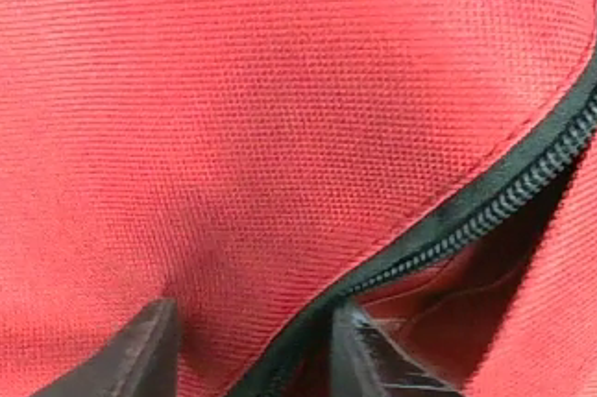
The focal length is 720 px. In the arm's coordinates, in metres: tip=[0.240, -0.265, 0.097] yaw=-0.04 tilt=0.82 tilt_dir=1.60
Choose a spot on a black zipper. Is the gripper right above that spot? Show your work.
Black zipper: at (542, 156)
Going straight down, the gripper lands at: (250, 319)
Offset right in the image ~ 0.050 m
Offset up in the image ~ 0.032 m
Image right, in the arm's axes = (cos(yaw), sin(yaw)) = (cos(-0.04), sin(-0.04)) = (0.999, -0.040)
Image up, in the arm's axes = (-sin(yaw), cos(yaw)) = (0.040, 0.999)
Move = offset right * image right + offset up * image up = 0.050 * (0.999, -0.040) + 0.032 * (0.040, 0.999) = (0.051, 0.030) m
Goal = tip + move = (0.240, -0.265) + (0.051, 0.030) = (0.291, -0.235) m
Distance to move = sqrt(0.051**2 + 0.030**2) = 0.059 m
Lined up (within 0.02 m)? 0.059 >= 0.02, so no
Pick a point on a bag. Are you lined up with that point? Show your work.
Bag: at (17, 63)
Going straight down, the gripper lands at: (250, 319)
Offset right in the image ~ -0.039 m
Offset up in the image ~ 0.048 m
Image right, in the arm's axes = (cos(yaw), sin(yaw)) = (cos(-0.04), sin(-0.04)) = (0.999, -0.040)
Image up, in the arm's axes = (-sin(yaw), cos(yaw)) = (0.040, 0.999)
Move = offset right * image right + offset up * image up = -0.039 * (0.999, -0.040) + 0.048 * (0.040, 0.999) = (-0.037, 0.050) m
Goal = tip + move = (0.240, -0.265) + (-0.037, 0.050) = (0.203, -0.215) m
Distance to move = sqrt((-0.037)**2 + 0.050**2) = 0.062 m
Lined up (within 0.02 m)? 0.062 >= 0.02, so no
